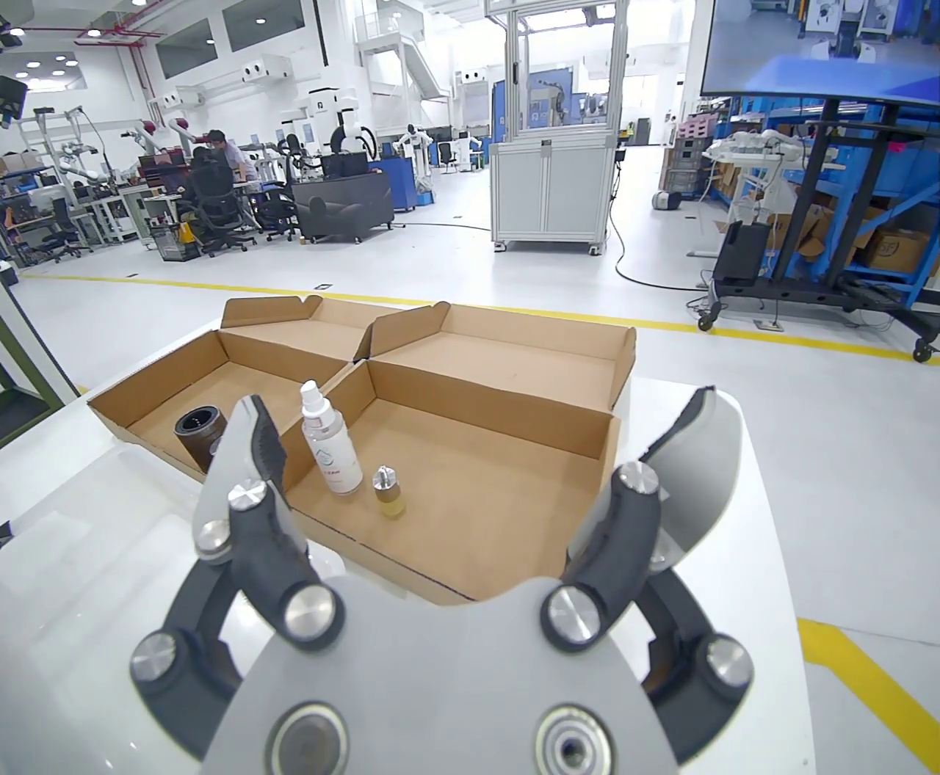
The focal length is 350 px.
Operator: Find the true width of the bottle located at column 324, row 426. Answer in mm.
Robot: 37 mm
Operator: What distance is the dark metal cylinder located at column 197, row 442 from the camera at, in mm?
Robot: 343 mm
